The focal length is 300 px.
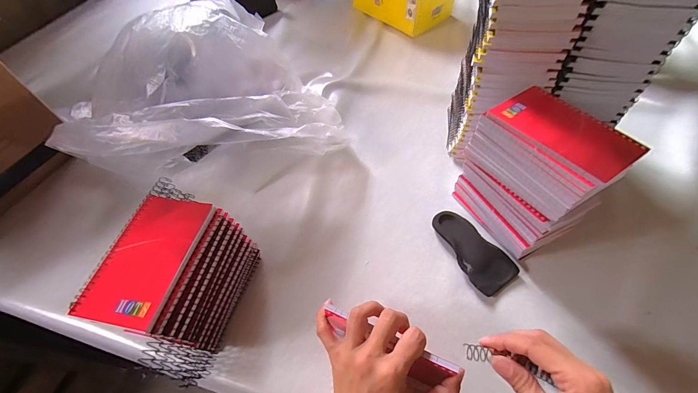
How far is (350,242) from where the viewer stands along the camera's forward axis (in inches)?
17.05

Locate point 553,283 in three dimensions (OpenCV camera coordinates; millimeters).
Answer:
(254, 108, 379)

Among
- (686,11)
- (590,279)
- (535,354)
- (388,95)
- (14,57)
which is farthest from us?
(14,57)

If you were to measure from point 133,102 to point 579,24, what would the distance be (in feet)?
1.805

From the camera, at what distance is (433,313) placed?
14.49 inches

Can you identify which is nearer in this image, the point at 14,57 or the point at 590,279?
the point at 590,279

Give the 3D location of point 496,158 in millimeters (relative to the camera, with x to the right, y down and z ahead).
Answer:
(173, -45, 358)

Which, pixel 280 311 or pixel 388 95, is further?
pixel 388 95

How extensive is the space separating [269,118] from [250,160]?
80 mm

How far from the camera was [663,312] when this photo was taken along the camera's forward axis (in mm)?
345

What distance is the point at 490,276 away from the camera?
0.380 meters

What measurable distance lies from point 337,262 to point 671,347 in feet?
1.230

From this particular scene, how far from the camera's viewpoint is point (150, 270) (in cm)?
28.7

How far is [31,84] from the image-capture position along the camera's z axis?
688 millimetres

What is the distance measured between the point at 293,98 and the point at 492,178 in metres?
0.311

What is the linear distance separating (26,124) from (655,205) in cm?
95.1

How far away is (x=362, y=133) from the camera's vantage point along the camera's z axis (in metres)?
0.562

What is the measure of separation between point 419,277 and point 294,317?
16.7 cm

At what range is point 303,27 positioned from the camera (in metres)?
0.797

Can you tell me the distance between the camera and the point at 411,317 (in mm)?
366

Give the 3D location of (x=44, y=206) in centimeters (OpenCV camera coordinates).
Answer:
(-49.5, 1.7, 49.5)

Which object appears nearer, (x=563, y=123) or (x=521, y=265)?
(x=563, y=123)

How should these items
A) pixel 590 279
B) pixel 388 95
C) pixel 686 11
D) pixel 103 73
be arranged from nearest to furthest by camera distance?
1. pixel 686 11
2. pixel 590 279
3. pixel 103 73
4. pixel 388 95
